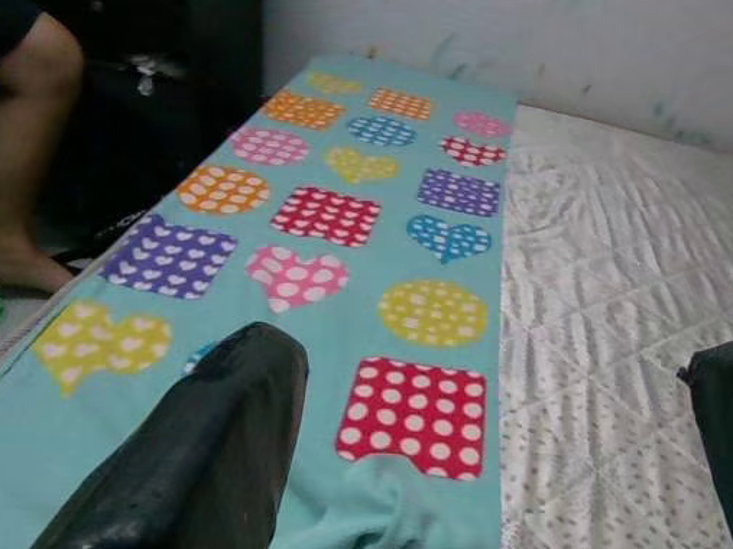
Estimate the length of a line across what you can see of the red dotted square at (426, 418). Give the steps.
Physical span ~ 13.7 cm
Opposite edges: (348, 405), (483, 428)
Apparent span = sqrt((483 - 348)**2 + (428 - 405)**2) = 137 px
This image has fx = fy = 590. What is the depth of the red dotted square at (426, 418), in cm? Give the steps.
Distance = focal length * physical span / apparent span = 590 * 13.7 / 137 = 59.0 cm
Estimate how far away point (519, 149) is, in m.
1.222
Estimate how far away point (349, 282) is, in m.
0.746
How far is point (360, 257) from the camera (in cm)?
79.5
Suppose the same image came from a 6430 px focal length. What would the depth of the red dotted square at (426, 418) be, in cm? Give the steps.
Distance = focal length * physical span / apparent span = 6430 * 13.7 / 137 = 643.0 cm
